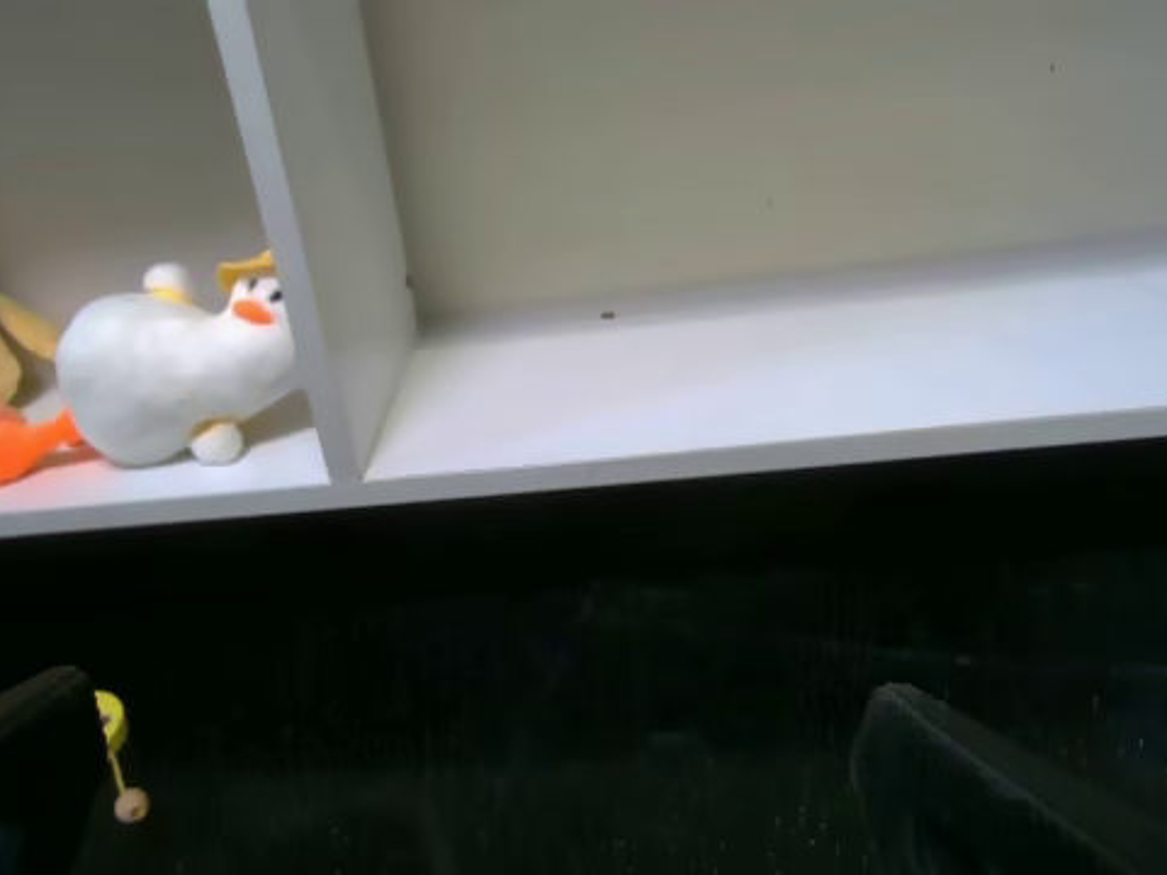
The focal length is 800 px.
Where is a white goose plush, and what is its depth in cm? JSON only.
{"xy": [173, 368], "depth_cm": 33.0}
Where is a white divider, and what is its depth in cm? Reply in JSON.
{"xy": [292, 40], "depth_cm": 28.6}
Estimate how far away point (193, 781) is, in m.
0.313
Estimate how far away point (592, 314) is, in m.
0.445
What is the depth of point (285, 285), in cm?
28.4
